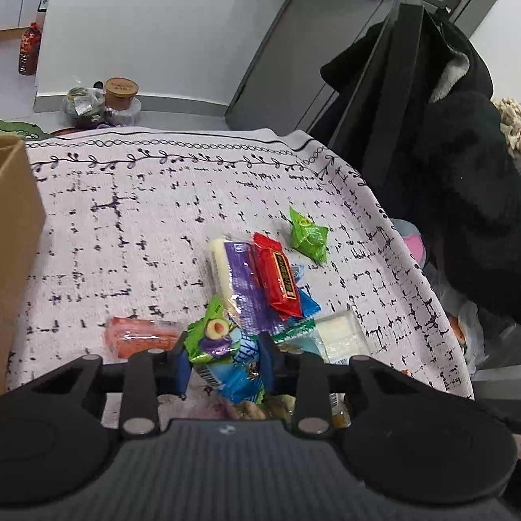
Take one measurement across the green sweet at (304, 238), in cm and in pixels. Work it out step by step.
Actual span: about 3.3 cm
Endpoints: (298, 251), (314, 222)
Apparent span = sqrt((314 - 298)^2 + (251 - 222)^2) = 33 px
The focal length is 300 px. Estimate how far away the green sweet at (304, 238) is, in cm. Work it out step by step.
Distance = focal length * actual span / apparent span = 300 * 3.3 / 33 = 30.0 cm
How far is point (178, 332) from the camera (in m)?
0.19
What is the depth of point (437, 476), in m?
0.04
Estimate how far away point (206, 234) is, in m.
0.27
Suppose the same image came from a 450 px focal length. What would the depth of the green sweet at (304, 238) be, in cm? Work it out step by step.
Distance = focal length * actual span / apparent span = 450 * 3.3 / 33 = 45.0 cm
